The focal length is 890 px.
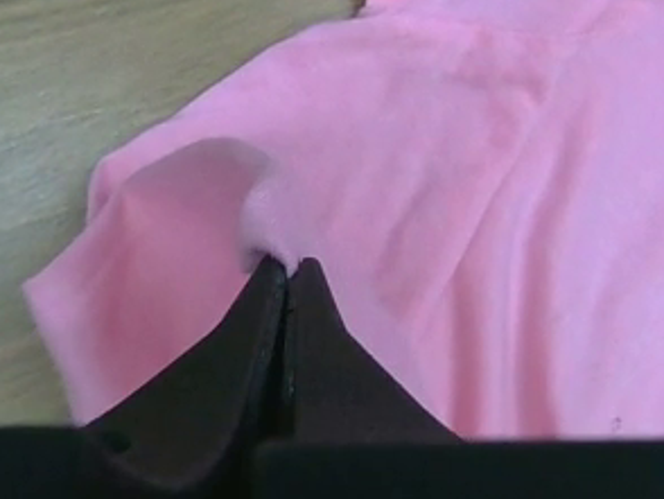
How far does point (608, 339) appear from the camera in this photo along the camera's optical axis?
270mm

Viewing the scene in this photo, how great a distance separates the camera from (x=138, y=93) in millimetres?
242

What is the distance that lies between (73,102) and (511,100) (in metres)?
0.125

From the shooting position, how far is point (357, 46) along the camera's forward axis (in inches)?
9.65

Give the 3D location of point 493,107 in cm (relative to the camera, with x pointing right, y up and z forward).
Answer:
(4.7, 4.2, 25.6)

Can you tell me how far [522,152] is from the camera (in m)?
0.261

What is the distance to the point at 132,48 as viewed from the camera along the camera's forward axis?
0.790 ft

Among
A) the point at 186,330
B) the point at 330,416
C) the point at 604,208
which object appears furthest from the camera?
the point at 604,208

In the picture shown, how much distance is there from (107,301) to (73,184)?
0.114ft

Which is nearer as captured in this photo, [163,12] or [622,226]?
[163,12]

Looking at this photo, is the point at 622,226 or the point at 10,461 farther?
the point at 622,226

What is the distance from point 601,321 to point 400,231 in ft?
0.225

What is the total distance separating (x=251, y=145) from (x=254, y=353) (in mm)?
146

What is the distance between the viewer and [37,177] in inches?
9.40

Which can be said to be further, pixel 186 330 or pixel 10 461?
pixel 186 330

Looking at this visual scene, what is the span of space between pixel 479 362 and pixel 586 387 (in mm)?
34

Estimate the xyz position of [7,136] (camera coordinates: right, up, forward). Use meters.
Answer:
(-0.088, 0.031, 0.236)

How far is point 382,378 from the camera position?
9.4 cm

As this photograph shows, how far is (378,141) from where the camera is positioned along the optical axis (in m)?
0.253

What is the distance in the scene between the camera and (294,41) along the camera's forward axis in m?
0.244

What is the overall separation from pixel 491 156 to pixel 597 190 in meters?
0.037

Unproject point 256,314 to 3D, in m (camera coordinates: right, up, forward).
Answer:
(-0.010, -0.008, 0.115)

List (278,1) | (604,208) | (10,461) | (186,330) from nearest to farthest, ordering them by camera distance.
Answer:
(10,461), (186,330), (278,1), (604,208)
